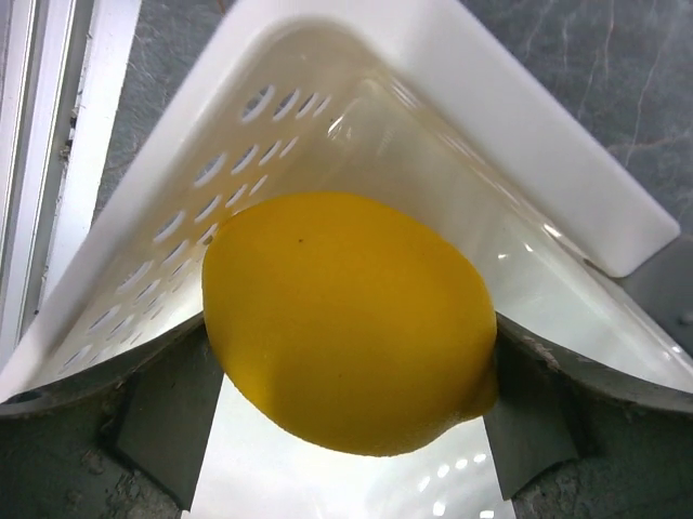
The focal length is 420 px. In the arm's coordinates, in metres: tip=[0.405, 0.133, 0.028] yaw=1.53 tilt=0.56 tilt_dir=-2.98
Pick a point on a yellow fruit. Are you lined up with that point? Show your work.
Yellow fruit: pixel (347, 314)
Spot straight below the gripper: (346, 313)
Gap right in the image: about 0.006 m
Gap up in the image: about 0.022 m
Image right, in the arm's axes = (cos(yaw), sin(yaw)) = (cos(1.53), sin(1.53)) = (0.041, 0.999)
Image up, in the arm's axes = (-sin(yaw), cos(yaw)) = (-0.999, 0.041)
Move = gap right * image right + gap up * image up = 0.006 * (0.041, 0.999) + 0.022 * (-0.999, 0.041) = (-0.022, 0.007) m
Goal = tip + move = (0.405, 0.133) + (-0.022, 0.007) = (0.383, 0.140) m
Distance to move = sqrt((-0.022)^2 + 0.007^2) = 0.023 m
Lined up (within 0.02 m)? 0.023 >= 0.02, so no
